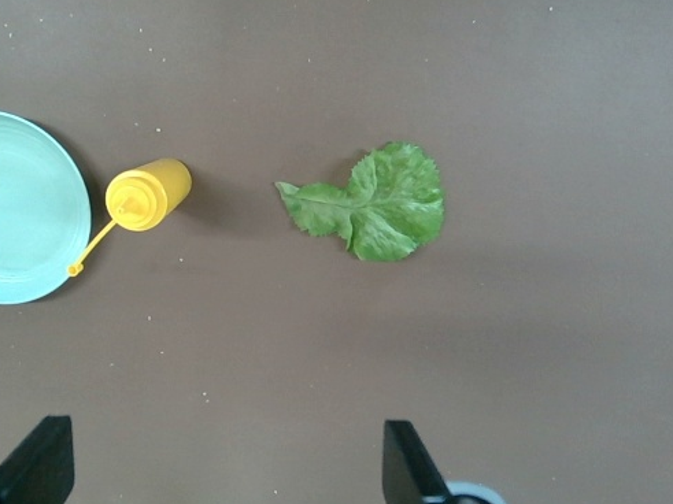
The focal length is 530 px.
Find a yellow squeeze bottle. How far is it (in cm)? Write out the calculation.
Position in the image: (147, 192)
Edge pixels: (107, 188), (134, 231)
Span in the image = sqrt((134 - 107)^2 + (231 - 188)^2) = 51 px
Real span: about 3.8 cm
Depth = focal length * real span / span in the image = 530 * 3.8 / 51 = 39.5 cm
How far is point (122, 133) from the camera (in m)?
0.533
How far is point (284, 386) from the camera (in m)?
0.593
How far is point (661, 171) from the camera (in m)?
0.528
